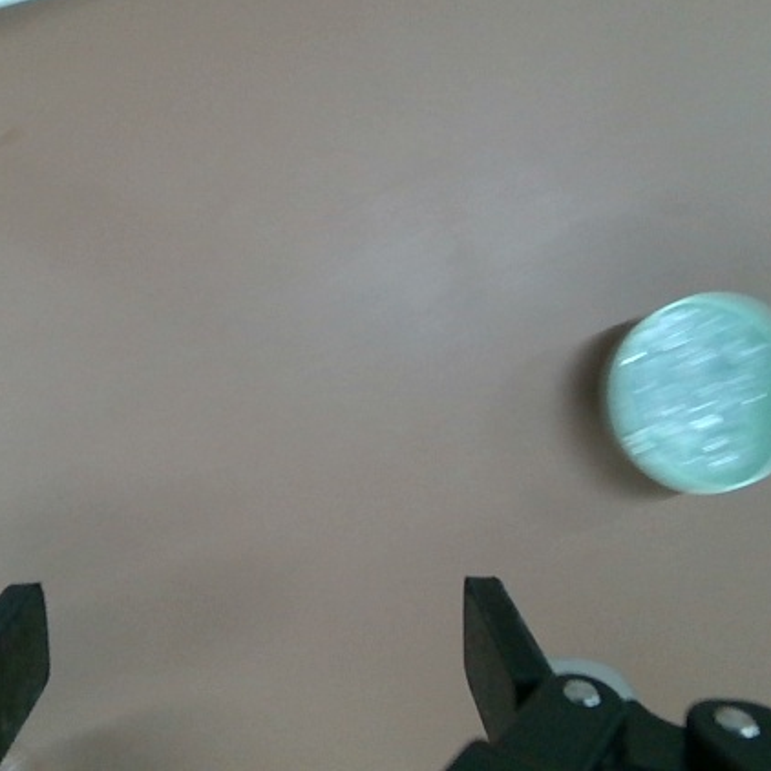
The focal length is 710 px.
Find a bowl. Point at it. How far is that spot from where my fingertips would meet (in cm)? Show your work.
Where the fingertips would meet: at (257, 592), depth ≈ 16.4 cm
Bowl: at (711, 393), depth ≈ 50.0 cm
Forward = object depth - fingertip depth = 50.0 - 16.4 = 33.6 cm
Right of the fingertips ≈ 30.1 cm
Down from the fingertips ≈ -1.8 cm
Distance = sqrt(forward^2 + right^2 + down^2) = sqrt(33.6^2 + 30.1^2 + (-1.8)^2) = 45.1 cm
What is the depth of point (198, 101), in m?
0.525
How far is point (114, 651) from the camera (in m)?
0.495
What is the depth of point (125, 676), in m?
0.494
